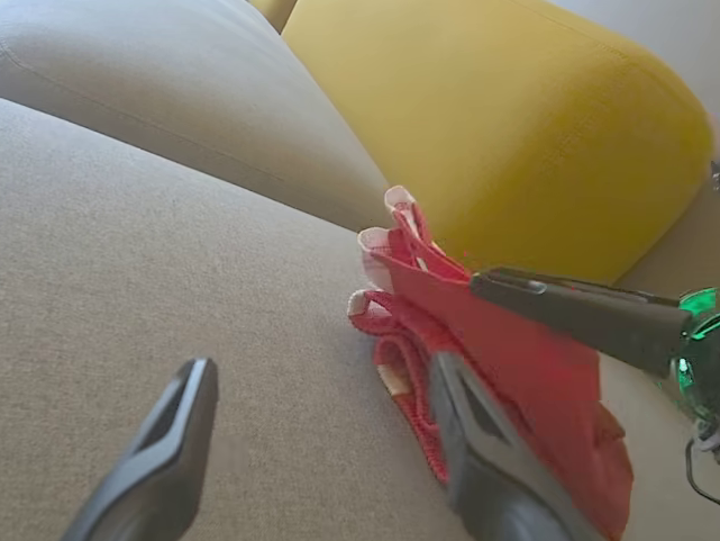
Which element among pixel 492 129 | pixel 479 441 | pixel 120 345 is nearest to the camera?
pixel 479 441

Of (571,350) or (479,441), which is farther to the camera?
(571,350)

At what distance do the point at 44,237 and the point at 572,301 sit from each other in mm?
248

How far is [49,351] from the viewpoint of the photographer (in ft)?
0.652

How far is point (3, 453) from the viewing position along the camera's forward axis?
0.160 meters

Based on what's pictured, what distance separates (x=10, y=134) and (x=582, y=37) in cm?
72.4

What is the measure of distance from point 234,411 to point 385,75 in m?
0.958

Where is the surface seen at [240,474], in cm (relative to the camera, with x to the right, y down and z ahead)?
(-4.6, 7.9, 20.6)

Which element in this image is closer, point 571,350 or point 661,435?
point 571,350

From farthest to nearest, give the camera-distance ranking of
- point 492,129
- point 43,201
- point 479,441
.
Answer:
1. point 492,129
2. point 43,201
3. point 479,441

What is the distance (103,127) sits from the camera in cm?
55.5

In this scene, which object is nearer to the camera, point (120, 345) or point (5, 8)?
point (120, 345)

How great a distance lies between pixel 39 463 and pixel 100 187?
195mm

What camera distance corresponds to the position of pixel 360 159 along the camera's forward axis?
84.7cm

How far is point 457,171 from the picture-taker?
83.3cm

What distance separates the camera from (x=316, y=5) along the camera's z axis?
1487mm

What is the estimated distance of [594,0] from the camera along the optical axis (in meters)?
1.175

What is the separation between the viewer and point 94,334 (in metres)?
0.219

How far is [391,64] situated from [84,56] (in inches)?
25.07

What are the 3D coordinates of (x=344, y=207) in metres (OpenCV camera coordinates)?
(-0.021, -0.081, 0.727)

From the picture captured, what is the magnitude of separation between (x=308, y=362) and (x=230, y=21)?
90.6 centimetres

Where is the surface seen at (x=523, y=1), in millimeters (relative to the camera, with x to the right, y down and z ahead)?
(255, -419, 916)

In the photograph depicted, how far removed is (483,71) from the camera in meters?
0.867
